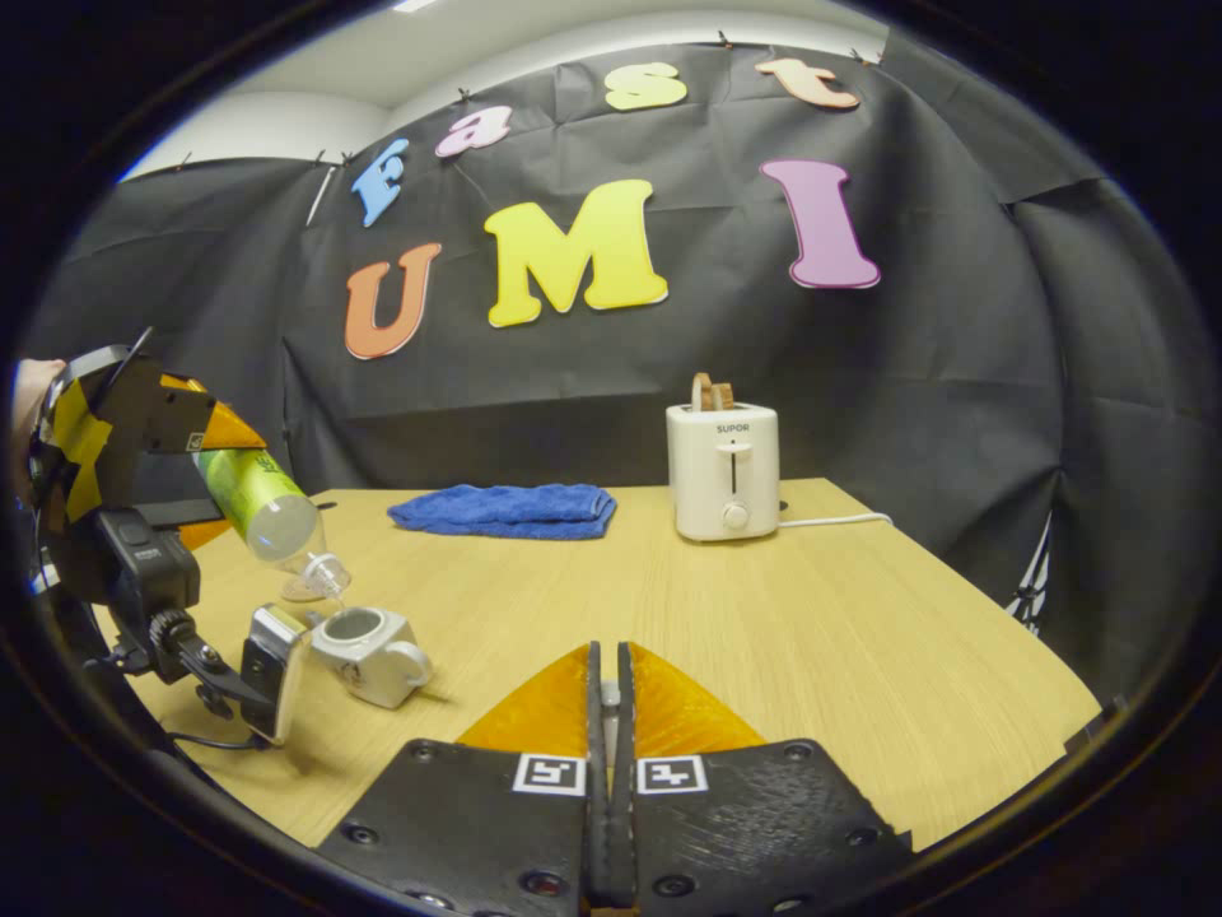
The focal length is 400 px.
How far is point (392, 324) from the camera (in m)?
0.776
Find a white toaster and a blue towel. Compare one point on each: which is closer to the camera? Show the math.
White toaster: pixel (721, 441), depth ≈ 42.3 cm
Blue towel: pixel (556, 511), depth ≈ 54.3 cm
Depths: 42.3 < 54.3
Closer: white toaster
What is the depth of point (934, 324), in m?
0.461
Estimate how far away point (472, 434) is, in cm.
76.8
